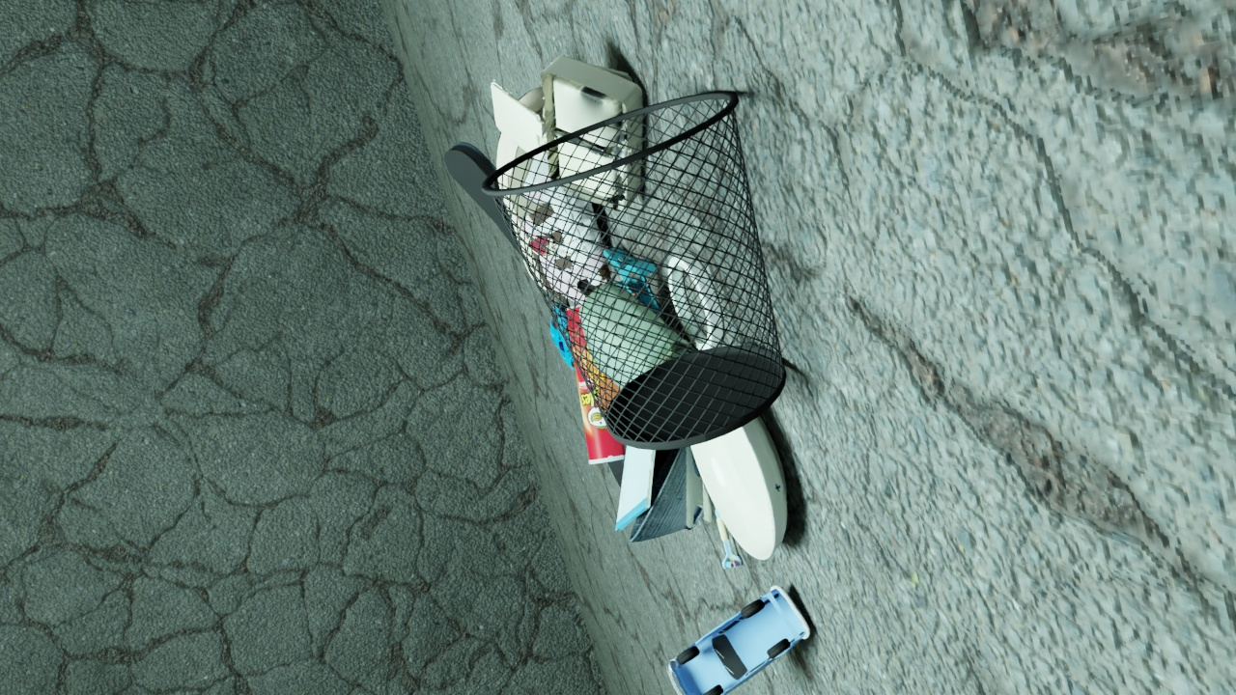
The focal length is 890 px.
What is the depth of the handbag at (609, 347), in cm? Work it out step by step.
Edge pixels: (623, 288), (598, 407)
Physical size across the line of sight ≈ 15.0 cm
Apparent size = √((623 - 598)² + (407 - 288)²) = 122 px
Distance from the camera = focal length × physical size / apparent size = 890 × 15.0 / 122 = 109.4 cm
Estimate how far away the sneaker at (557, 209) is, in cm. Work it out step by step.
Edge pixels: (493, 84), (578, 304)
Physical size across the line of sight ≈ 27.7 cm
Apparent size = √((578 - 493)² + (304 - 84)²) = 236 px
Distance from the camera = focal length × physical size / apparent size = 890 × 27.7 / 236 = 104.5 cm
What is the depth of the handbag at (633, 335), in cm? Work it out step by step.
Edge pixels: (589, 293), (662, 364)
Physical size across the line of sight ≈ 10.3 cm
Apparent size = √((662 - 589)² + (364 - 293)²) = 102 px
Distance from the camera = focal length × physical size / apparent size = 890 × 10.3 / 102 = 89.9 cm
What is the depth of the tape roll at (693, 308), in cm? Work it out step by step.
Edge pixels: (676, 255), (712, 348)
Physical size across the line of sight ≈ 9.3 cm
Apparent size = √((712 - 676)² + (348 - 255)²) = 100 px
Distance from the camera = focal length × physical size / apparent size = 890 × 9.3 / 100 = 82.8 cm
